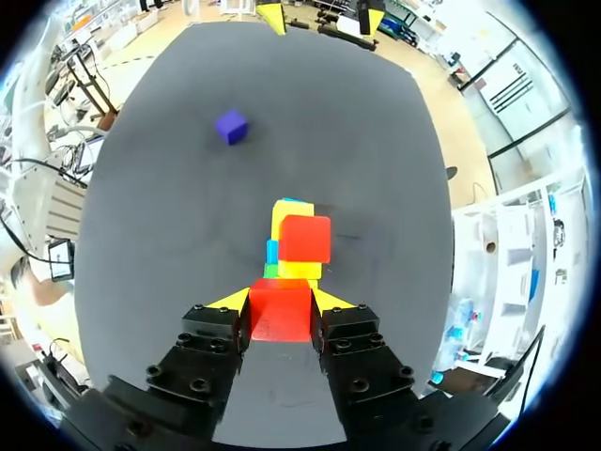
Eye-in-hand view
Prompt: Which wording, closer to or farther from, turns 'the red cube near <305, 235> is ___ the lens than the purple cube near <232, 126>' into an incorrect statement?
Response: Farther from.

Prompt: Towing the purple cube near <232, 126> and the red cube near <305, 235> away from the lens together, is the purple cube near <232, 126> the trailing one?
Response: No.

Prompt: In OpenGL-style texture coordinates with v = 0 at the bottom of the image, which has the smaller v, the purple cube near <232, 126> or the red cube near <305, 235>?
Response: The red cube.

